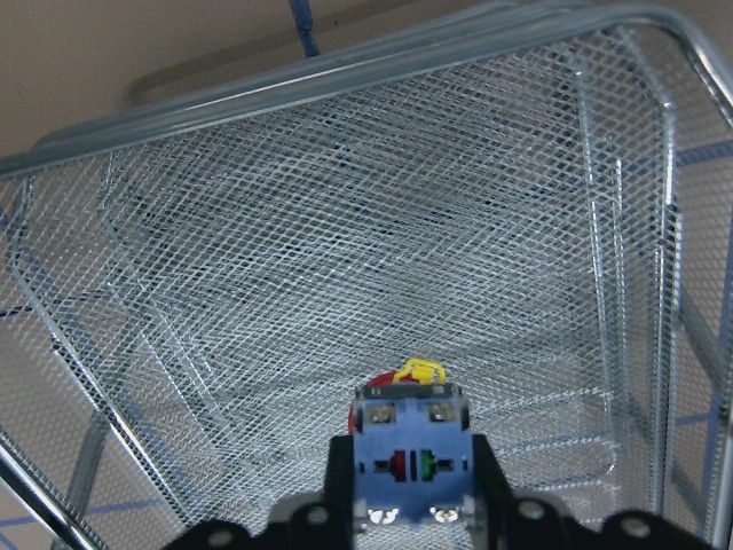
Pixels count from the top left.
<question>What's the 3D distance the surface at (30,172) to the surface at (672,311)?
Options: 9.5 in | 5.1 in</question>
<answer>9.5 in</answer>
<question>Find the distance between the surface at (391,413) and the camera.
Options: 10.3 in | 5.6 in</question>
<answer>5.6 in</answer>
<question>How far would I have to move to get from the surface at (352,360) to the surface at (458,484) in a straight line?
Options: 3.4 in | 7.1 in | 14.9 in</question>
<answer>7.1 in</answer>
